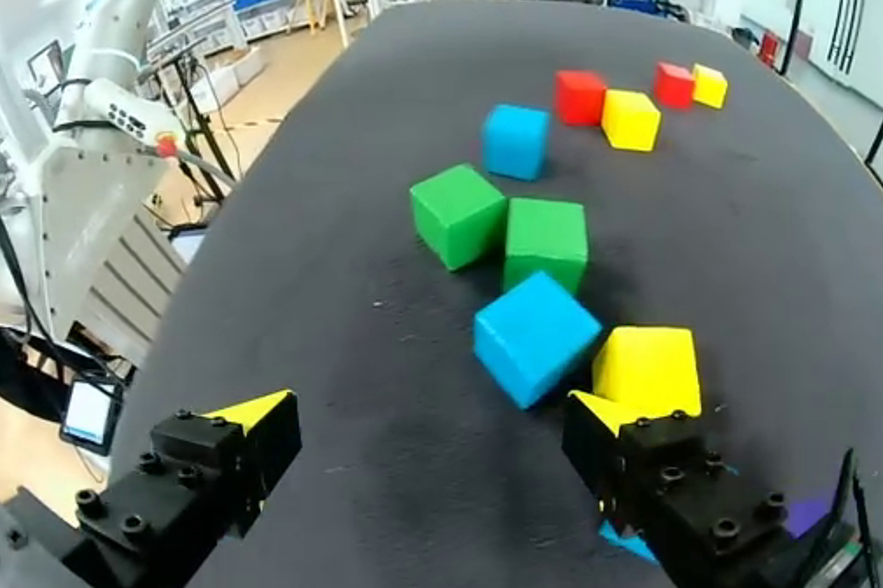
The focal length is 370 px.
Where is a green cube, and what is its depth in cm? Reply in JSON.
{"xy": [458, 209], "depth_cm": 14.7}
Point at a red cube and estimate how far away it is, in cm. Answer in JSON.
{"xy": [579, 91], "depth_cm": 21.6}
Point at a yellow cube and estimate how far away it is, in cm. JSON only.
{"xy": [630, 121], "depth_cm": 19.9}
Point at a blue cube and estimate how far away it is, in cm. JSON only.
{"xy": [535, 331], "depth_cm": 11.0}
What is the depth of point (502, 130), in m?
0.18
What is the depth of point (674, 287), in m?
0.15
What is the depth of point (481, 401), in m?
0.13
